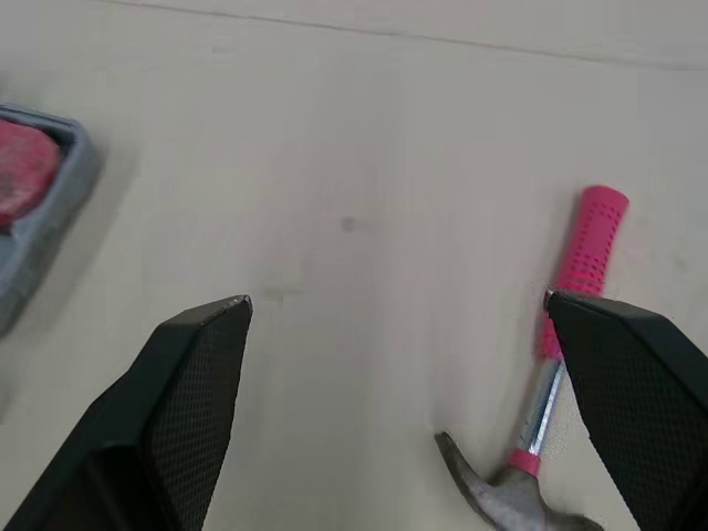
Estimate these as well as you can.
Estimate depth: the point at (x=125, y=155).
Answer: 9.3 in
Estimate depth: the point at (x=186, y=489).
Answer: 2.6 in
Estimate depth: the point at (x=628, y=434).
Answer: 2.8 in
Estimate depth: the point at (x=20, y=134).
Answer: 8.5 in
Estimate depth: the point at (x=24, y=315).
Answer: 7.8 in
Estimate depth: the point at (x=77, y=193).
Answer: 8.6 in
